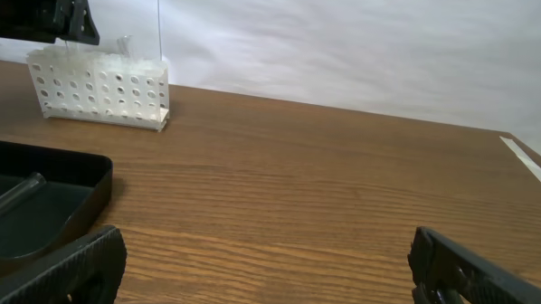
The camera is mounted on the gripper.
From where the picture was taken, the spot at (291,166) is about 43.3 cm away.
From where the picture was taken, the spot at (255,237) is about 31.2 cm away.
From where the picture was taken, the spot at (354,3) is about 52.6 cm away.
